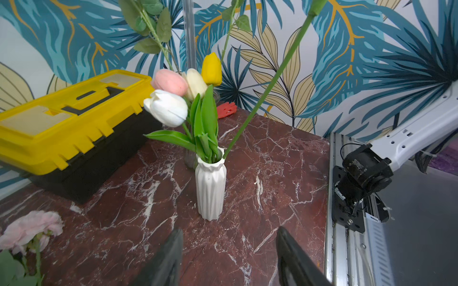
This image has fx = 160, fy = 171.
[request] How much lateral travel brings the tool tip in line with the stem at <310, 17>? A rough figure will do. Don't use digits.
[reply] Six centimetres to the right
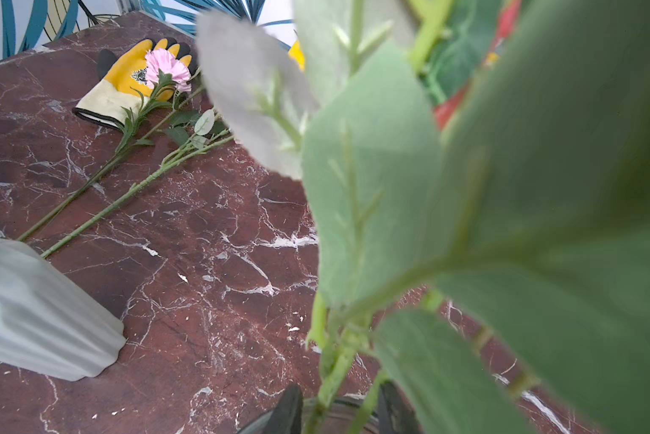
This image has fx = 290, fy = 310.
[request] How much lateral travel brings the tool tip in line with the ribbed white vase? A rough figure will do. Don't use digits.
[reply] Twenty centimetres to the left
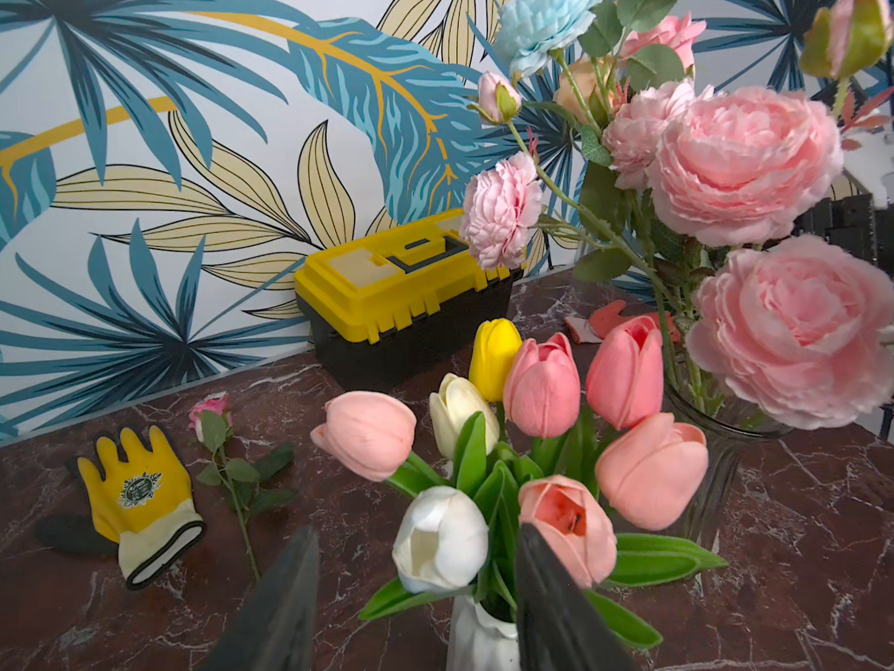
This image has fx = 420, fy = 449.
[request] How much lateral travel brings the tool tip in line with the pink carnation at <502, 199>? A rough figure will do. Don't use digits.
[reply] Six centimetres to the right
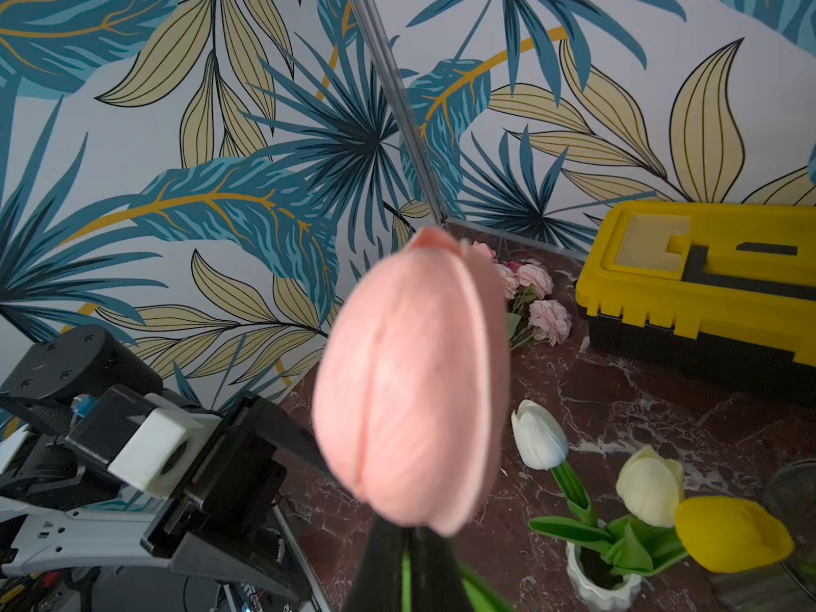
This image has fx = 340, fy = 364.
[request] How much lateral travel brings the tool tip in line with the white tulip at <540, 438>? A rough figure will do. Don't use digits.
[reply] Nine centimetres to the right
